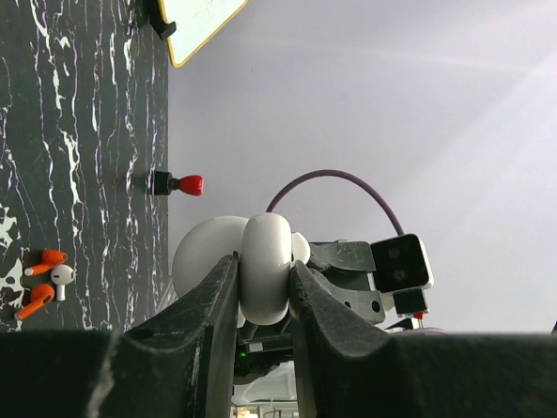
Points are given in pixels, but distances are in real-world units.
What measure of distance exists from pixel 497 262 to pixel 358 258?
0.731 meters

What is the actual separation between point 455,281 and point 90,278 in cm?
77.0

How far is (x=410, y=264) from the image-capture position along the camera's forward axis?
0.933 feet

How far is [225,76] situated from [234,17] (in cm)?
10.8

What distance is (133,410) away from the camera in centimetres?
2.9

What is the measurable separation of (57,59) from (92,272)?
0.196m

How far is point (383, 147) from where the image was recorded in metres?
0.764

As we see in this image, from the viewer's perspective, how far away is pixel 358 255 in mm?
261

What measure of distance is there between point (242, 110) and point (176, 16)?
237mm

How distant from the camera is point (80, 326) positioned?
0.334 m

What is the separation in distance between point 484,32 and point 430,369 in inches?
34.47

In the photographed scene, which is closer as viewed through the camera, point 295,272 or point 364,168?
point 295,272

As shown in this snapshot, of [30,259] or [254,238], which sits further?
[30,259]

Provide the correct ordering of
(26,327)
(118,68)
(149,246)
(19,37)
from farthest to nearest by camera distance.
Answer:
(149,246) > (118,68) > (26,327) > (19,37)

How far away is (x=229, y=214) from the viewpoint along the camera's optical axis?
2.552 ft

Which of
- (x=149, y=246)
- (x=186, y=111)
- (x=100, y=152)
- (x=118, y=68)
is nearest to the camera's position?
(x=100, y=152)

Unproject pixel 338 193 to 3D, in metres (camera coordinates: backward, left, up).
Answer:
(-0.781, -0.126, 0.033)

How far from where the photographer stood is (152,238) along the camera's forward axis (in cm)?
60.6

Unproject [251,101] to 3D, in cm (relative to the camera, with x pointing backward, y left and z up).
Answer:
(-72.8, 5.4, 21.1)

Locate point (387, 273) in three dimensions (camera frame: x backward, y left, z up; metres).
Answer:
(-0.288, -0.085, -0.051)

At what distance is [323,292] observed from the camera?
0.320 ft

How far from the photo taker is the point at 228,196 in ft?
2.522

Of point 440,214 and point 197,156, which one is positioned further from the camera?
point 440,214
